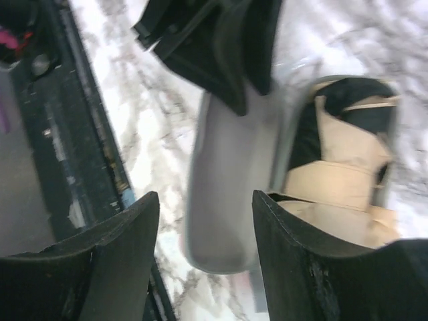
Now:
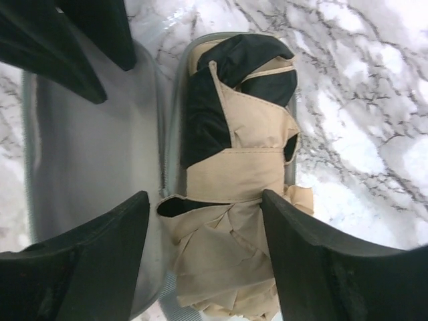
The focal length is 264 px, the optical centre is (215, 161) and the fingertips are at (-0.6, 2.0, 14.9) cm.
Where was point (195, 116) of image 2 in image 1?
[300, 134]
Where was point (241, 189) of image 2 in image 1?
[325, 194]
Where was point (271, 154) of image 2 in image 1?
[357, 173]
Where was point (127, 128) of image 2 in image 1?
[252, 138]
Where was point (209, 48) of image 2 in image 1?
[324, 86]
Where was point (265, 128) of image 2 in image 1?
[356, 150]
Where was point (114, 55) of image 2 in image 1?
[257, 86]
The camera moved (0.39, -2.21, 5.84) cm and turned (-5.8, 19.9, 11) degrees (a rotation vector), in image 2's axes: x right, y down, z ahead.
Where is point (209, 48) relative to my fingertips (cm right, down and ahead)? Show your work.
In image 1: (324, 86)
Lens distortion: small
Corrected for the turn = (324, 86) rotated by (5.8, -19.9, -11) degrees = (211, 52)
Shift in y = 52 − 48 = 4 px, too small to triangulate
Depth by eye ≈ 15.3 cm
Right of the camera = (x − centre x) × depth ÷ focal length = (209 − 215) × 15.3 ÷ 264 = -0.3 cm
Down from the camera = (y − centre y) × depth ÷ focal length = (48 − 161) × 15.3 ÷ 264 = -6.5 cm
Offset = (right, down, depth) − fingertips = (-0.3, -6.5, 15.3) − (-0.6, 2.0, 14.9) = (0.3, -8.5, 0.4) cm
If I closed now, would that point be between the fingertips? no
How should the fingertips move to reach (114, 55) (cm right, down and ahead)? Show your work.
In image 1: (257, 86)
Lens distortion: small
Corrected for the turn = (257, 86) rotated by (5.8, -19.9, -11) degrees = (146, 57)
Shift in x = 146 − 114 = 32 px
Pixels from centre = 146 − 215 = -69 px
Depth = (focal length × move right − pixels from centre × move ahead) ÷ shift = (264 × 0.39 − (-69) × 5.84) ÷ 32 = (102.96 − (-402.96)) ÷ 32 = 505.92 ÷ 32 = 15.8 cm
Right of the camera ≈ -6.2 cm
Down from the camera ≈ -6.5 cm
Offset = (right, down, depth) − fingertips = (-6.2, -6.5, 15.8) − (-0.6, 2.0, 14.9) = (-5.6, -8.5, 0.9) cm
If I closed now, would that point be between the fingertips? no
